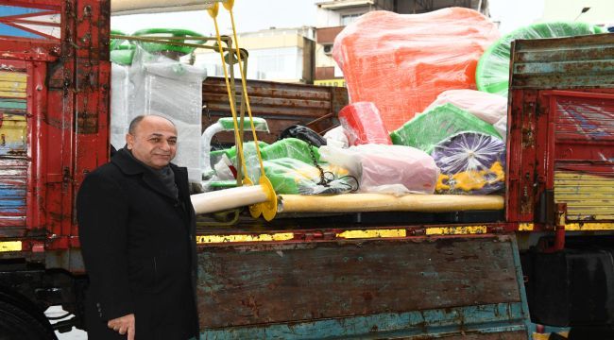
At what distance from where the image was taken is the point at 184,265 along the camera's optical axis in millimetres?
2297

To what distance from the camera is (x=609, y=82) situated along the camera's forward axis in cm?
343

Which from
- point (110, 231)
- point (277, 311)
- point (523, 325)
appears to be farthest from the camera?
point (523, 325)

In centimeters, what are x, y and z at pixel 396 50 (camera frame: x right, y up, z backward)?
(75, 101, -502)

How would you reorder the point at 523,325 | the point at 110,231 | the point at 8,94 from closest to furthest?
the point at 110,231
the point at 8,94
the point at 523,325

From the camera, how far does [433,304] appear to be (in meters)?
3.29

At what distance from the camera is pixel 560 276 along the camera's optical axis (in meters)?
3.75

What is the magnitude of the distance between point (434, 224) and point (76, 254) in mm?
1984

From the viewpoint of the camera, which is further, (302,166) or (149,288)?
(302,166)

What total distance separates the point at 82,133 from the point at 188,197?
61 centimetres

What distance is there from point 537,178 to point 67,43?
2716 mm

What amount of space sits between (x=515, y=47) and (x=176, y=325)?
250 cm

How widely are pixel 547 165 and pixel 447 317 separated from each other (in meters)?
1.13

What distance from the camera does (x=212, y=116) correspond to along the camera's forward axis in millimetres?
4871

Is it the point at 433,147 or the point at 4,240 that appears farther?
the point at 433,147

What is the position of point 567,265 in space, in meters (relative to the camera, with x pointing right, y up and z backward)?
(1.64, -0.61, -3.75)

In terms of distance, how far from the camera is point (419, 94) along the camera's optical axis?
4852 millimetres

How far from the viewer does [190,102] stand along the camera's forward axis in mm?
3664

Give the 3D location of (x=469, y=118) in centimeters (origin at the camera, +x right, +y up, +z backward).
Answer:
(108, 34, -393)

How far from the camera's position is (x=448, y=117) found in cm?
398

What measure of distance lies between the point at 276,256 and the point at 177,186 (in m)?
0.78

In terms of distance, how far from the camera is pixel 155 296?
7.23 ft
